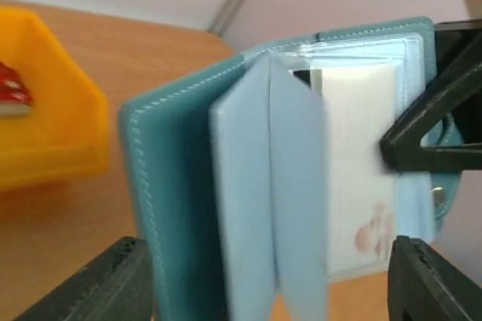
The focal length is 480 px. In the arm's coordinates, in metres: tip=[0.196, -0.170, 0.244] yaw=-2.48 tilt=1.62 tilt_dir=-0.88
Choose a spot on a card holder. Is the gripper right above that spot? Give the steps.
Card holder: pixel (170, 154)
Going straight down, the gripper lands: below the picture
Gap right in the picture ≈ -0.024 m
Gap up in the picture ≈ 0.053 m
Picture right, in the arm's axes = (cos(yaw), sin(yaw)) = (cos(-2.48), sin(-2.48)) = (-0.789, -0.614)
Picture up, in the arm's axes = (-sin(yaw), cos(yaw)) = (0.614, -0.789)
Move = gap right × picture right + gap up × picture up = -0.024 × (-0.789, -0.614) + 0.053 × (0.614, -0.789) = (0.051, -0.027) m
Goal = tip + move = (0.196, -0.170) + (0.051, -0.027) = (0.247, -0.197) m
Distance to move = √(0.051² + (-0.027)²) = 0.058 m
Lined up (within 0.02 m)? 0.058 ≥ 0.02, so no
